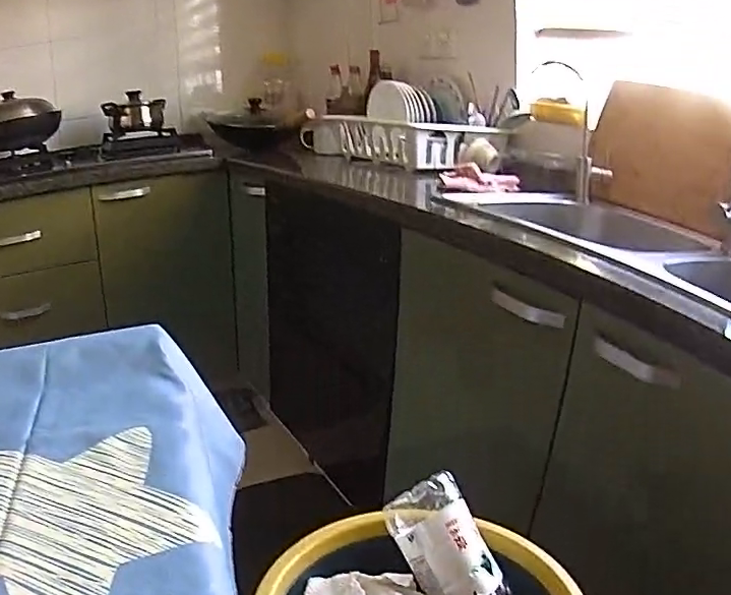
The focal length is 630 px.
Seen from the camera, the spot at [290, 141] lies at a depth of 193 centimetres.
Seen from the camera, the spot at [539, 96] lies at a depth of 149 centimetres.
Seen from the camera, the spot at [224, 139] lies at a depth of 194 centimetres.
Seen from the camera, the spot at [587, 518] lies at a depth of 75 centimetres.
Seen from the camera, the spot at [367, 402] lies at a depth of 125 centimetres.
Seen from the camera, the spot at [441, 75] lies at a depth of 173 centimetres.
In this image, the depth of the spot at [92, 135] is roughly 202 centimetres.
